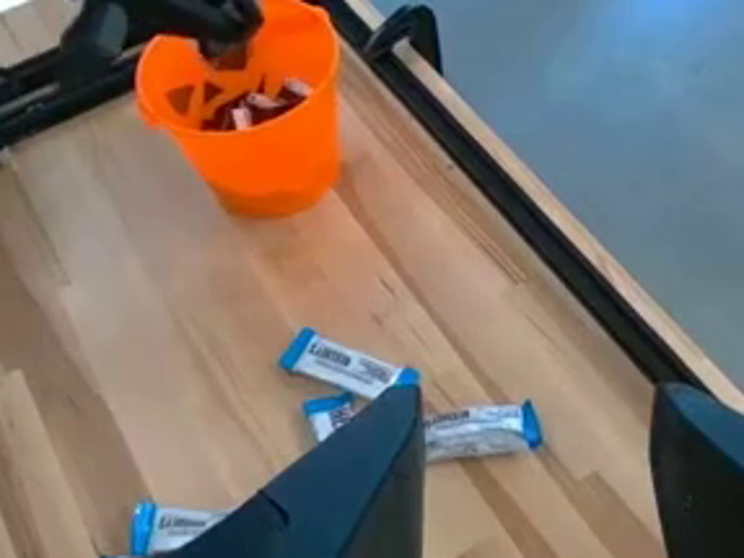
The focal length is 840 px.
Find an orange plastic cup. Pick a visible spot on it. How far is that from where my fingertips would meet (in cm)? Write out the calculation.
Where the fingertips would meet: at (552, 418), depth ≈ 10.9 cm
Orange plastic cup: at (265, 167), depth ≈ 61.5 cm
Ahead = object depth − fingertip depth = 61.5 − 10.9 = 50.6 cm
Right of the fingertips ≈ -16.0 cm
Down from the fingertips ≈ -9.7 cm
Straight-line distance = √(ahead² + right² + down²) = √(50.6² + (-16.0)² + (-9.7)²) = 53.9 cm
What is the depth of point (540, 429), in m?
0.56
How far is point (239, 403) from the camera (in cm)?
58.6
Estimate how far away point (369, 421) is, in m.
0.09
